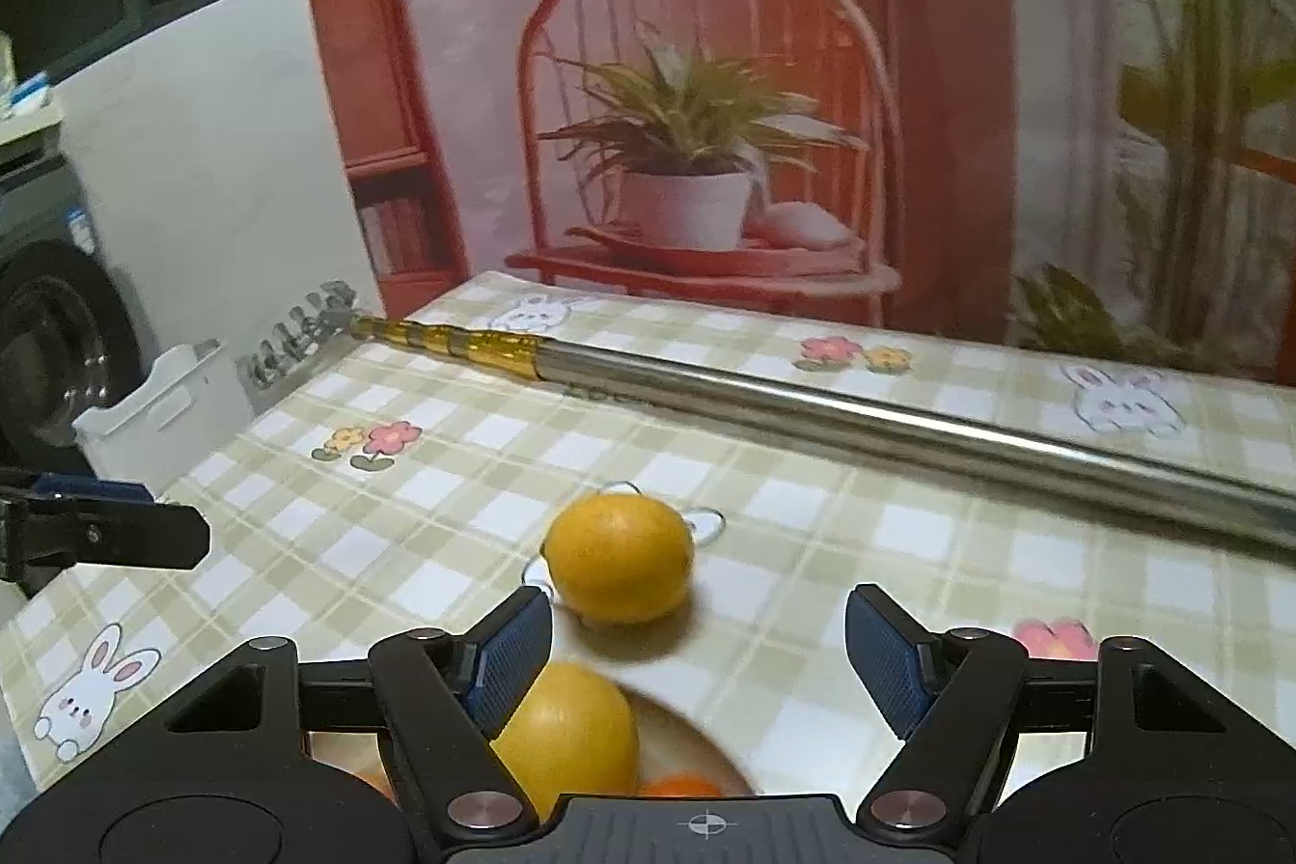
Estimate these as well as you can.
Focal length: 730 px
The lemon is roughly 6.2 cm across.
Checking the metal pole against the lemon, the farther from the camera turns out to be the metal pole.
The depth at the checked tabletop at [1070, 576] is 29.4 cm.
